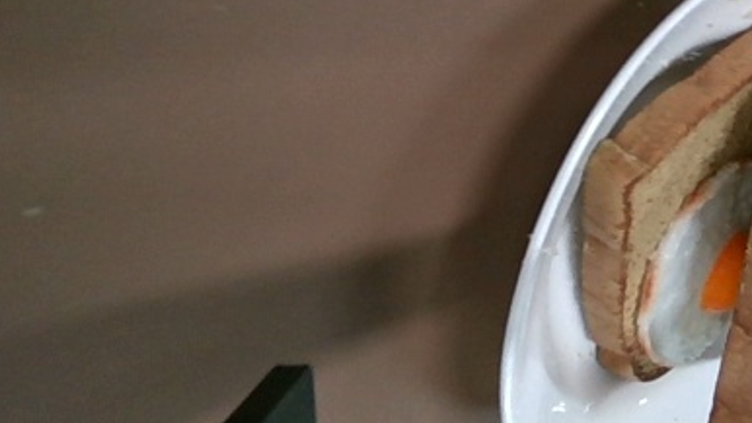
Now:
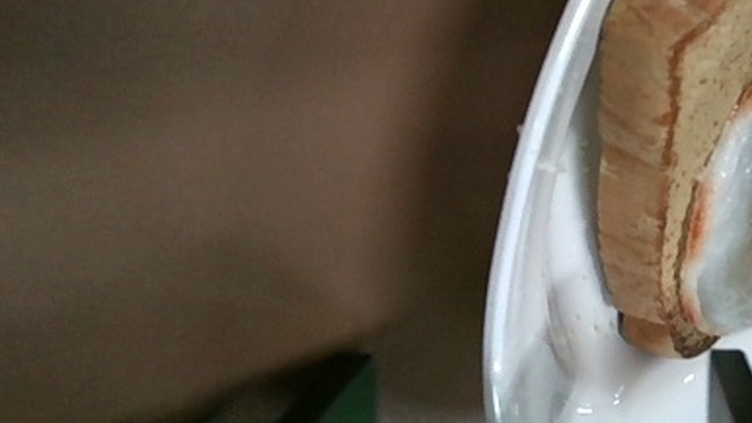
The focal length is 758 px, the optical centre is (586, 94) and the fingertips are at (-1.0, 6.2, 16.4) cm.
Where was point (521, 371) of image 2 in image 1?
[528, 377]
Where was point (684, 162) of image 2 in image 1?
[639, 248]
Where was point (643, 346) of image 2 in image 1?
[613, 370]
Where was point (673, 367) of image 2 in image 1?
[633, 387]
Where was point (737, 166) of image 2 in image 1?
[678, 250]
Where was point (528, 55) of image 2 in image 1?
[540, 183]
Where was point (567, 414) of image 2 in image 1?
[549, 411]
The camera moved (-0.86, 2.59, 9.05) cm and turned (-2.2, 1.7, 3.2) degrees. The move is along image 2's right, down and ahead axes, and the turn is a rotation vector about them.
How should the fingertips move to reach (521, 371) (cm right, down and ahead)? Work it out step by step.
Match in image 1: (528, 377)
Lens distortion: small
Corrected for the turn = (528, 377) rotated by (2.2, -1.7, -3.2) degrees = (521, 348)
Shift in y = 348 - 371 = -23 px
Pixels from centre = 348 - 94 = 254 px
Depth = (focal length * move down - pixels from centre * move ahead) / shift = (758 * 2.59 - 254 * 9.05) / (-23) = (1963.22 - 2298.7) / (-23) = -335.48 / (-23) = 14.6 cm
Right of the camera = (x - centre x) * depth / focal length = (521 - 586) * 14.6 / 758 = -1.3 cm
Down from the camera = (y - centre y) * depth / focal length = (371 - 94) * 14.6 / 758 = 5.3 cm
Offset = (right, down, depth) - fingertips = (-1.3, 5.3, 14.6) - (-1.0, 6.2, 16.4) = (-0.3, -0.9, -1.8) cm
Would the fingertips close on that exact spot? yes
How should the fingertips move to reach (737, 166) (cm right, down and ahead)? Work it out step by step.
Match in image 1: (678, 250)
Lens distortion: small
Corrected for the turn = (678, 250) rotated by (2.2, -1.7, -3.2) degrees = (662, 215)
Shift in x = 662 - 737 = -75 px
Pixels from centre = 662 - 586 = 76 px
Depth = (focal length * move right - pixels from centre * move ahead) / shift = (758 * (-0.86) - 76 * 9.05) / (-75) = (-651.88 - 687.8) / (-75) = -1339.68 / (-75) = 17.9 cm
Right of the camera = (x - centre x) * depth / focal length = (737 - 586) * 17.9 / 758 = 3.6 cm
Down from the camera = (y - centre y) * depth / focal length = (166 - 94) * 17.9 / 758 = 1.7 cm
Offset = (right, down, depth) - fingertips = (3.6, 1.7, 17.9) - (-1.0, 6.2, 16.4) = (4.6, -4.5, 1.5) cm
Would the fingertips close on that exact spot? no
